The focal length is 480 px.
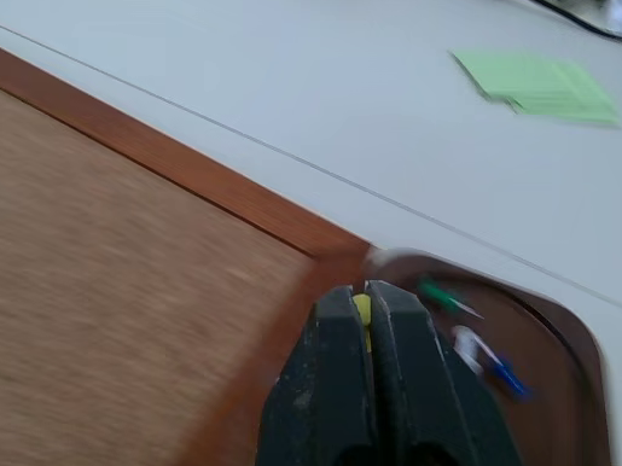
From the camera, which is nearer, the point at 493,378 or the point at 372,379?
the point at 372,379

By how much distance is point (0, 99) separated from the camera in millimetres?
188

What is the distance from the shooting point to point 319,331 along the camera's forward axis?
0.075m

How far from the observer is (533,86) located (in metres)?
0.333

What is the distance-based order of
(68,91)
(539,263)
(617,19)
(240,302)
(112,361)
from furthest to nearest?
(617,19) → (539,263) → (68,91) → (240,302) → (112,361)

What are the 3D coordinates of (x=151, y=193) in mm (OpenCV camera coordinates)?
(-58, -14, 173)

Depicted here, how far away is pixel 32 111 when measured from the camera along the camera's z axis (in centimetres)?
18.8

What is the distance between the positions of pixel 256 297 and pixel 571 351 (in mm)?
116

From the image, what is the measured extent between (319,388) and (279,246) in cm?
10.8

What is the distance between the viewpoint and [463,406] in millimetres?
63

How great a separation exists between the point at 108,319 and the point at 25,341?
0.022 metres

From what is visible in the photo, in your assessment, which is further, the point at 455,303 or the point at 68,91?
the point at 68,91

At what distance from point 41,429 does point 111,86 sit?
17.2 centimetres

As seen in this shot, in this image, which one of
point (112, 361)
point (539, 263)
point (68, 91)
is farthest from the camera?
point (539, 263)

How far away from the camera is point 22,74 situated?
0.198 metres

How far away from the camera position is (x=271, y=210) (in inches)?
7.09

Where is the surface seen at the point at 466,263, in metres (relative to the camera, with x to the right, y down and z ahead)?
(0.069, 0.014, 0.209)

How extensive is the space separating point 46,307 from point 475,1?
424mm

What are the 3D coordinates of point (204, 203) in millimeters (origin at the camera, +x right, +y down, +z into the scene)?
(-40, -11, 176)

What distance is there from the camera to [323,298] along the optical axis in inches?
3.34

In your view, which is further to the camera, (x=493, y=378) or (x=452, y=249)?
(x=452, y=249)

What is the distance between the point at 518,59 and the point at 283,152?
0.762 feet

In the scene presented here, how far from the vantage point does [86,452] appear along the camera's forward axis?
11.3cm
